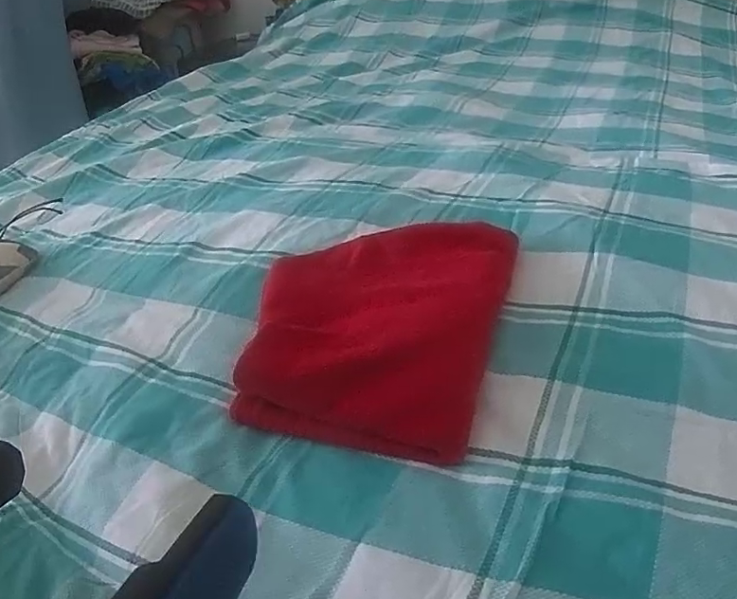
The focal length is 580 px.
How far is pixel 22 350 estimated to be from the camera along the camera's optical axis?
57.1cm

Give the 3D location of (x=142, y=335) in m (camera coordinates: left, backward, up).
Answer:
(0.227, -0.552, -0.033)

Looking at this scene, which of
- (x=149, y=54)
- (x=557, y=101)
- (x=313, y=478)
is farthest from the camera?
(x=149, y=54)

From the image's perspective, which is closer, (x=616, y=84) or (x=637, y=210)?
(x=637, y=210)

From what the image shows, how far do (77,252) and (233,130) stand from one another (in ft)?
1.342

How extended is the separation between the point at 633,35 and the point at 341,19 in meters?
0.826

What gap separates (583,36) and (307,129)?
768 mm

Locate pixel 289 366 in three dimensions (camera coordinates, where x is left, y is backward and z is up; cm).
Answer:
(6.3, -45.8, -5.2)

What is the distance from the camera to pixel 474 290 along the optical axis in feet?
1.679

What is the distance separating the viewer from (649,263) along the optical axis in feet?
1.688

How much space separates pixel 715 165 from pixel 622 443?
0.537m

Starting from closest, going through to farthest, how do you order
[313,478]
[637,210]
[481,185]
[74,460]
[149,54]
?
[313,478]
[74,460]
[637,210]
[481,185]
[149,54]

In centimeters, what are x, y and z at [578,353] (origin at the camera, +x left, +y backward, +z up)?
(-16.5, -43.9, -4.3)

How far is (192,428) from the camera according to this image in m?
0.439

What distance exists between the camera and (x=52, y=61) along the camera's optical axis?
174.5 cm

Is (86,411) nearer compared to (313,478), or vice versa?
(313,478)

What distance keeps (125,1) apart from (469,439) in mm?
2308

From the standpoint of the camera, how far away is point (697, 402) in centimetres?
37.8

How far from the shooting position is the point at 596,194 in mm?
649

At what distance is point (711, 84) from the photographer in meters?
1.032

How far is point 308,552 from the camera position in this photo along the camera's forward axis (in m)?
0.336

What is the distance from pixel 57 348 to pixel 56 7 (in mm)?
1778

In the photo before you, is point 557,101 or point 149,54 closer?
point 557,101
